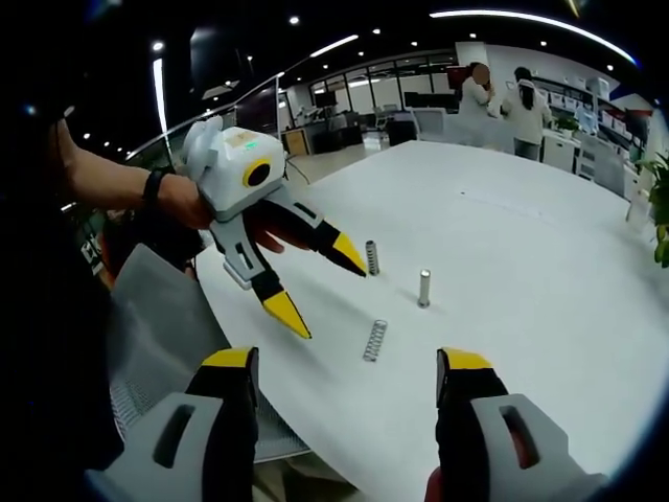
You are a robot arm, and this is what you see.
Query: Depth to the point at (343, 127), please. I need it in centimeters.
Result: 475.6 centimeters
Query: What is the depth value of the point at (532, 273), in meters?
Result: 0.256 meters
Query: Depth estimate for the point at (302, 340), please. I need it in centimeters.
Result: 27.1 centimeters
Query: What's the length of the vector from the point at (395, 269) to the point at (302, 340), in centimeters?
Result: 17.6 centimeters
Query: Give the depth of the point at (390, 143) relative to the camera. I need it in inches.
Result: 165.3 inches
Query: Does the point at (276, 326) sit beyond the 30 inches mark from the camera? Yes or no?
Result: No
